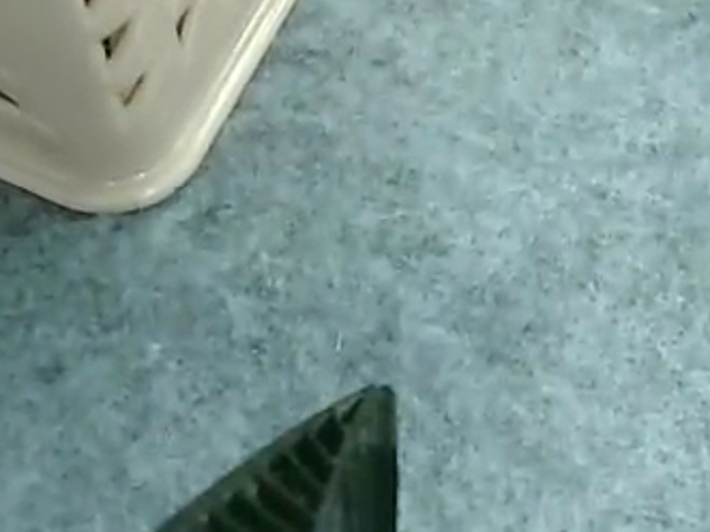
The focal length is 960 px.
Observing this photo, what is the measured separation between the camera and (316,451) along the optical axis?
11.3 cm

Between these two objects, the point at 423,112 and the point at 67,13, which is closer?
the point at 67,13

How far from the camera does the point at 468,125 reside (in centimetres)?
20.8

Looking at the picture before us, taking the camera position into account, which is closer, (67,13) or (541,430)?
(67,13)

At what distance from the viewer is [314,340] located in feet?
0.62

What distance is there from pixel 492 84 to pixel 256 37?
0.172ft

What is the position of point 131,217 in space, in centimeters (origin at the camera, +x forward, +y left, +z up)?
(19.8, 4.4, 1.0)

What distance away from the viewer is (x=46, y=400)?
0.18m

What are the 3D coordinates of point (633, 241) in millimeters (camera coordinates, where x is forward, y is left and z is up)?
(198, -58, 5)

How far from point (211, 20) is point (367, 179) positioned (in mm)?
44

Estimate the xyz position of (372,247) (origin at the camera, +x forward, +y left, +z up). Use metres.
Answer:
(0.196, -0.003, 0.004)

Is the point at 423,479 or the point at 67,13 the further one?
the point at 423,479

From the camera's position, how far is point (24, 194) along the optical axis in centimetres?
19.9

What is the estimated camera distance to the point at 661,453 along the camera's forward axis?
0.18 metres

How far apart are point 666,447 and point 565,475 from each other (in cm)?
2.1

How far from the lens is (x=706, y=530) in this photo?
176 mm

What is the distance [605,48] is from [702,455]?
9.4 cm

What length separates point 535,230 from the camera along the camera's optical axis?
0.20 m

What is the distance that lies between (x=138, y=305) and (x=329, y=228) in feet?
0.13

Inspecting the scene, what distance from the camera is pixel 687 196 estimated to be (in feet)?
0.66
